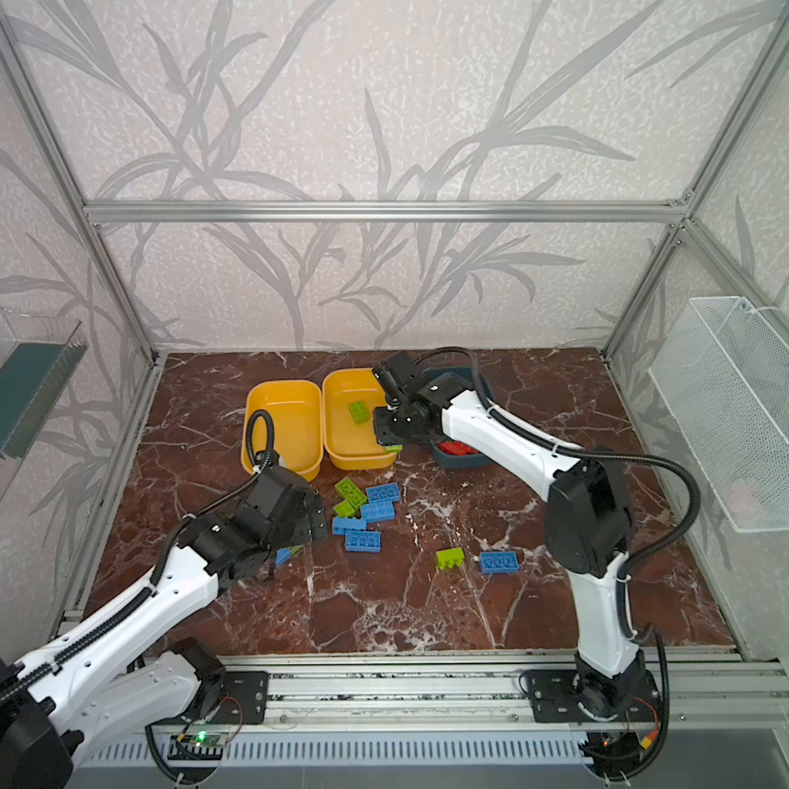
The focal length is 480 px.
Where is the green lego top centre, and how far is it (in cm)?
(352, 498), 95.3 cm
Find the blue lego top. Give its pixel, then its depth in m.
(384, 492), 0.959 m
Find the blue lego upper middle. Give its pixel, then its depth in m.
(375, 511), 0.938 m
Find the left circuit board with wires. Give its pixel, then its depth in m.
(201, 745), 0.724 m
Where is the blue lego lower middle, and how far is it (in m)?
(354, 542), 0.902 m
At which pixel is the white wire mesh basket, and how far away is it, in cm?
(770, 465), 76.7 cm
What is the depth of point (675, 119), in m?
0.850
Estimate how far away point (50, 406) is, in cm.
70.9
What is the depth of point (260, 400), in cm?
107.1
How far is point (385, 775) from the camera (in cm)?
69.8
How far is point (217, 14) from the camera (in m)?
0.735
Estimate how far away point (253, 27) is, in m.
0.750
